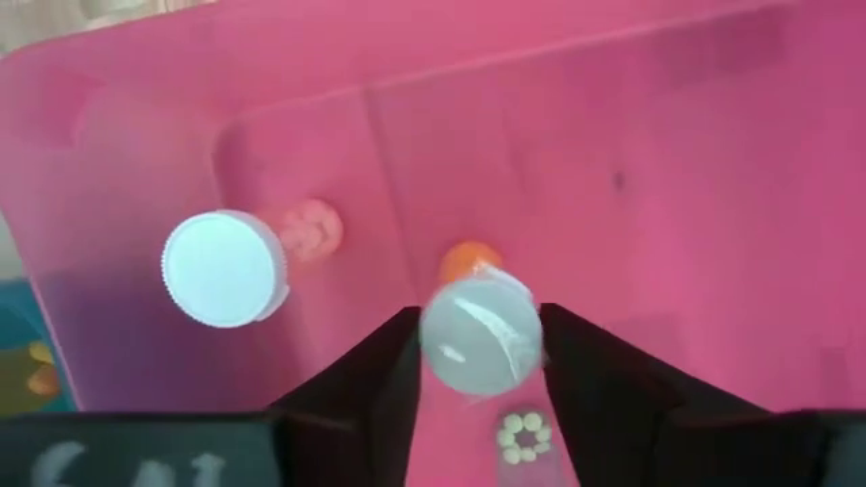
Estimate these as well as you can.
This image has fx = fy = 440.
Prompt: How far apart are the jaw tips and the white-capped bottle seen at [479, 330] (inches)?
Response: My estimate: 0.8 in.

